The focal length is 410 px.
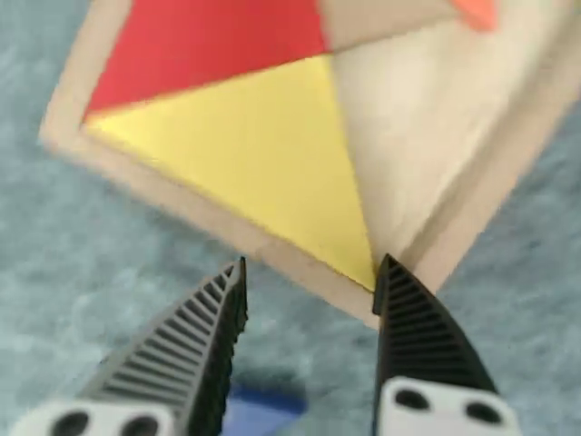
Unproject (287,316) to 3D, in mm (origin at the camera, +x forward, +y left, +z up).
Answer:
(128, -2, -32)

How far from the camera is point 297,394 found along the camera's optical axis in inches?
5.38

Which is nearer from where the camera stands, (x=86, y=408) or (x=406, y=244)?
(x=86, y=408)

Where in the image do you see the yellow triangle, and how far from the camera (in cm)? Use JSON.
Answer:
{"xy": [264, 154], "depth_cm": 11.3}

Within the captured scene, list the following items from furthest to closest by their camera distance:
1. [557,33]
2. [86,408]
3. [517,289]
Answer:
1. [517,289]
2. [557,33]
3. [86,408]

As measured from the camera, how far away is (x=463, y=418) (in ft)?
0.224

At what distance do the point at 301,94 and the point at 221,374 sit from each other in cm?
7.2

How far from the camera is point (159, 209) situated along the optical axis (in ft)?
0.399

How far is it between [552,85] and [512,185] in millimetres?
27

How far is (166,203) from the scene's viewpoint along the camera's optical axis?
0.117 m

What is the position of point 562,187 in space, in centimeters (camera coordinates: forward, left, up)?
(11.7, -8.0, 0.7)

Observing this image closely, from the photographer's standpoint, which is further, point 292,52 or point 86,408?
point 292,52

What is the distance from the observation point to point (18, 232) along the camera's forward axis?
127 millimetres

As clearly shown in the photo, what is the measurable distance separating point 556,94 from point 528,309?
0.212 feet

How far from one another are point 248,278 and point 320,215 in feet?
0.096

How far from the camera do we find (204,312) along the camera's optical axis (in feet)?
0.325

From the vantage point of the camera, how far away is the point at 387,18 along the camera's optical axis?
104 millimetres

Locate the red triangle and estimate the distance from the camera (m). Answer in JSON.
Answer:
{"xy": [210, 42], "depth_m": 0.104}

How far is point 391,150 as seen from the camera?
0.115 metres

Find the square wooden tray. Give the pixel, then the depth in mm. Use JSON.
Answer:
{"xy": [509, 172], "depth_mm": 112}
